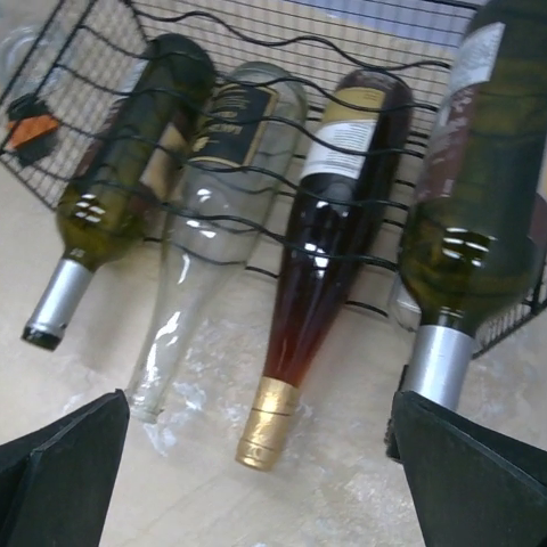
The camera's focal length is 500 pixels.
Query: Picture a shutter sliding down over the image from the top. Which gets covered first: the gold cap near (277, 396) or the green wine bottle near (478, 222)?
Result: The green wine bottle.
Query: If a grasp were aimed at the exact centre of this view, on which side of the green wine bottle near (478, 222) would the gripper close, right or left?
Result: Left.
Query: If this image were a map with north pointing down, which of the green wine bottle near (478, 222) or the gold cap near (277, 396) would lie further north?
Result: The gold cap.
